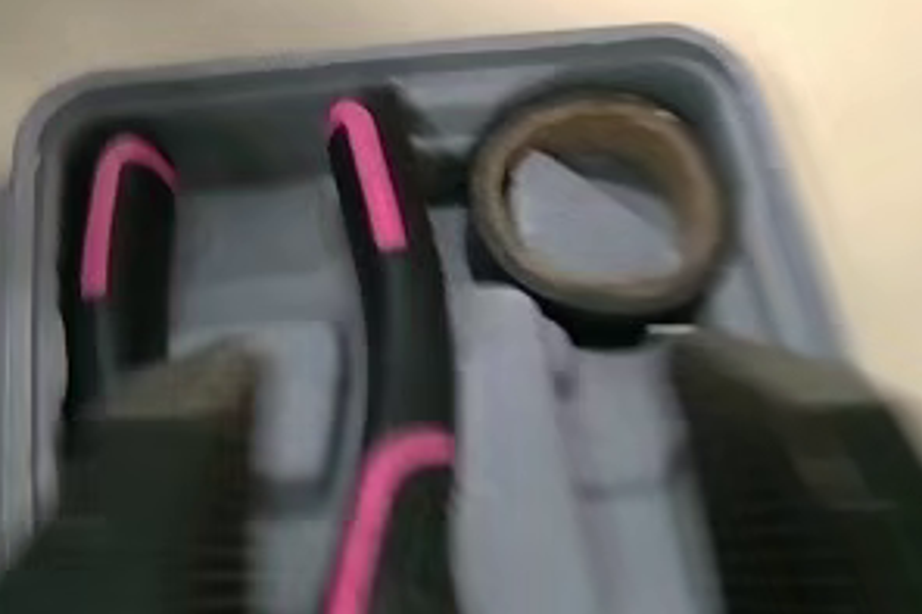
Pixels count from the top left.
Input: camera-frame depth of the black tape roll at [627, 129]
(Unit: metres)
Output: 0.202 m
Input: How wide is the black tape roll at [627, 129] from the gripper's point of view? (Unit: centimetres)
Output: 4.2 cm
